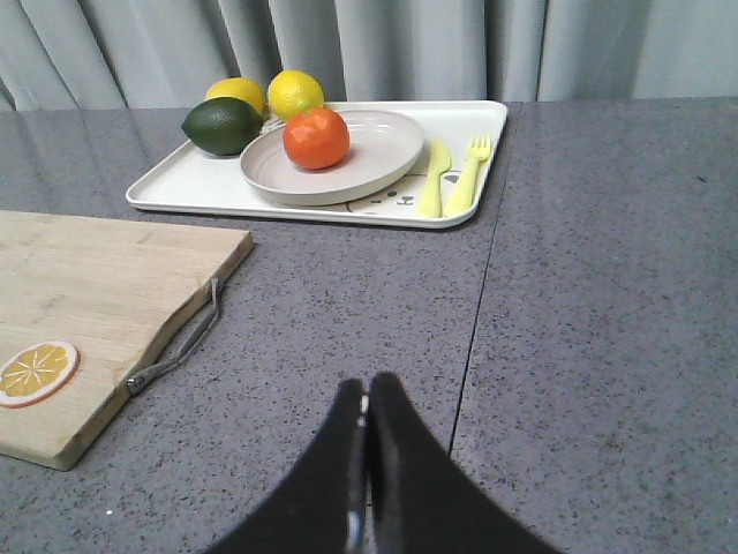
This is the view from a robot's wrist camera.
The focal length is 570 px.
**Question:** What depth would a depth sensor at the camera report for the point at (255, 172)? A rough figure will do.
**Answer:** 61 cm

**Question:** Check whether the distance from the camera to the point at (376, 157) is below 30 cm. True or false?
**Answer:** False

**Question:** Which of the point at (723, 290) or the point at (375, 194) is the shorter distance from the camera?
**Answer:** The point at (723, 290)

